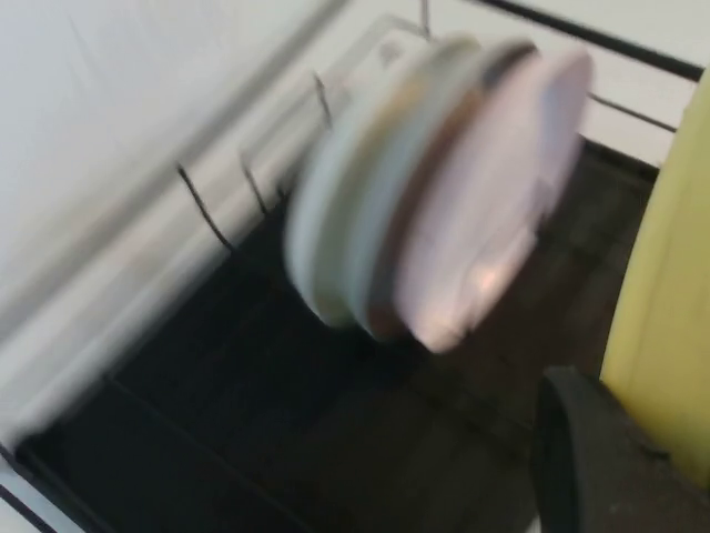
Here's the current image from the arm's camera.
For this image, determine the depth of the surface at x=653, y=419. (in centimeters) Its depth is about 10.0 centimeters.
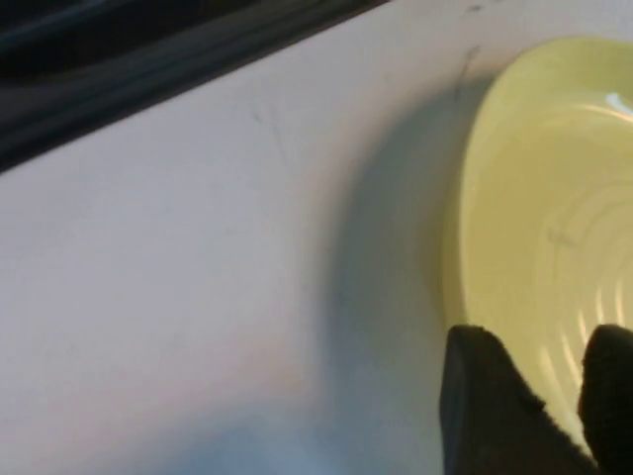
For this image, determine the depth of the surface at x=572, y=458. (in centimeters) Its depth is about 7.8 centimeters.
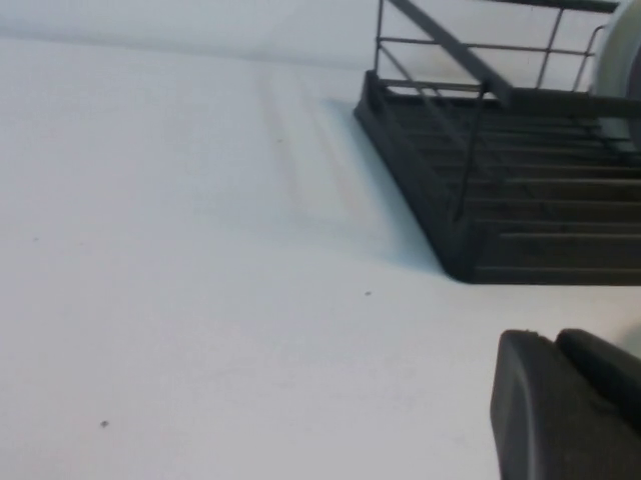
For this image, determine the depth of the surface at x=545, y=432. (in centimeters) Its depth is about 8.4 centimeters.
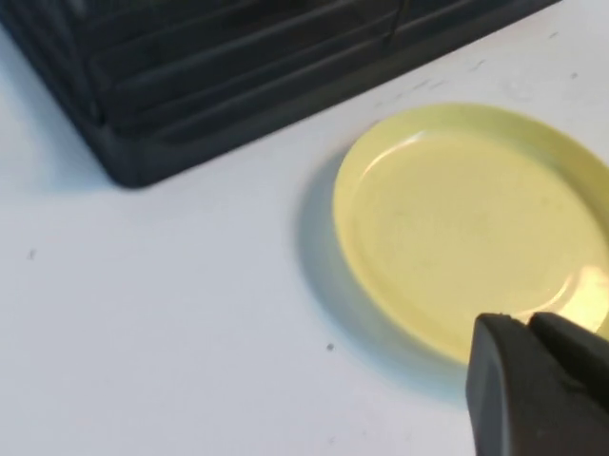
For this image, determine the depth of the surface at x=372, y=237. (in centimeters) Its depth is about 35.6 centimeters.
